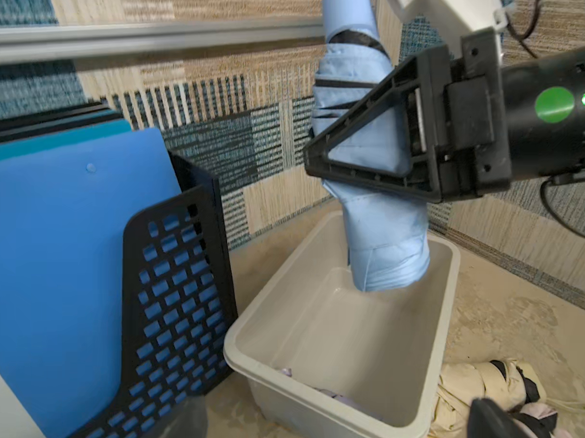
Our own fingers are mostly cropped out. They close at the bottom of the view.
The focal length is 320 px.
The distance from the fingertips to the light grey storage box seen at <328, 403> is 0.21 m.
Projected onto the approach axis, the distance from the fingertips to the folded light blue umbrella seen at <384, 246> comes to 0.11 m.
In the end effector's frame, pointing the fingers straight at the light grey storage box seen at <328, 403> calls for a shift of 0.01 m left and 0.17 m down.
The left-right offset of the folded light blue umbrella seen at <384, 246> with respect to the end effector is 0.03 m right.
